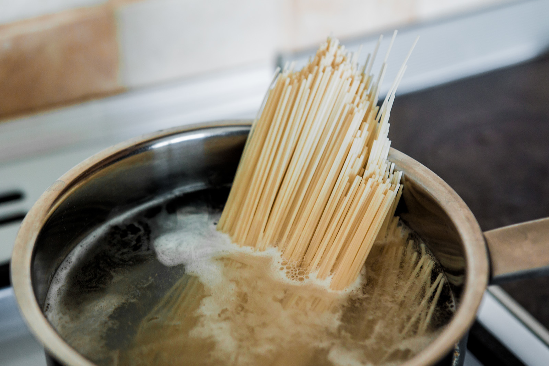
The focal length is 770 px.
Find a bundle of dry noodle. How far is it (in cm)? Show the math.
Pixel: (318, 167)
Edges: (299, 266), (342, 46)
Apparent span = sqrt((342 - 299)**2 + (266 - 46)**2) = 224 px
Real span ~ 10.5 cm
Depth = focal length * real span / apparent span = 770 * 10.5 / 224 = 36.1 cm
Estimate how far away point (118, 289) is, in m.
0.361
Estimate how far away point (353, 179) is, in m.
0.353
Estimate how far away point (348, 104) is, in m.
0.351
